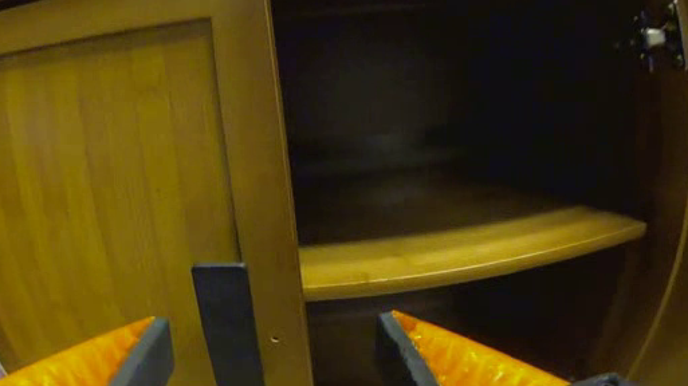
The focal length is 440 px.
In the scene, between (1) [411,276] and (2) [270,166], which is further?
(1) [411,276]

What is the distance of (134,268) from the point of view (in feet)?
0.83

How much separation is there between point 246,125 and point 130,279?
14.3cm

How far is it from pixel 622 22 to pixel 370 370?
53.4cm

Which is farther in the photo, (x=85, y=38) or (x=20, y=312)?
(x=20, y=312)

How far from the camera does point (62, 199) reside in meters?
0.24

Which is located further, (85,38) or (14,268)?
(14,268)

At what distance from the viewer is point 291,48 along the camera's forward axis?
52.6 centimetres

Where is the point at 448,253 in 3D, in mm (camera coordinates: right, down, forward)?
(74, 50, 296)

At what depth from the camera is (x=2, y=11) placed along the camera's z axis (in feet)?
0.65

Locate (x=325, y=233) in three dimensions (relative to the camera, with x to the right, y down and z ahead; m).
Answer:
(-0.015, 0.039, 0.359)

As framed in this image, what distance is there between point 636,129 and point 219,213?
0.31 meters

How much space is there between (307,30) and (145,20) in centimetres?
34.6

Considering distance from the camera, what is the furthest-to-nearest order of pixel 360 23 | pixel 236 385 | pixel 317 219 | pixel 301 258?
pixel 360 23 > pixel 317 219 > pixel 301 258 > pixel 236 385

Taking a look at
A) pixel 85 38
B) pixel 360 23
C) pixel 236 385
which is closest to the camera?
pixel 85 38

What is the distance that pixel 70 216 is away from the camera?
240mm

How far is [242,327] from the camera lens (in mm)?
232

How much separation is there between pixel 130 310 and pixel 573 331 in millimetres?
415

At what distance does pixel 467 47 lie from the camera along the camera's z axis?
0.54 meters

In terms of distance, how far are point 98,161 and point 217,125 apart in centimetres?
8.2

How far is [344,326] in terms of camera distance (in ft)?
2.18

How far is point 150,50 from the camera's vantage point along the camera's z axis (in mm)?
215

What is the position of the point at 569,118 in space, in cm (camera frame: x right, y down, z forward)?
(21.8, -6.9, 36.6)
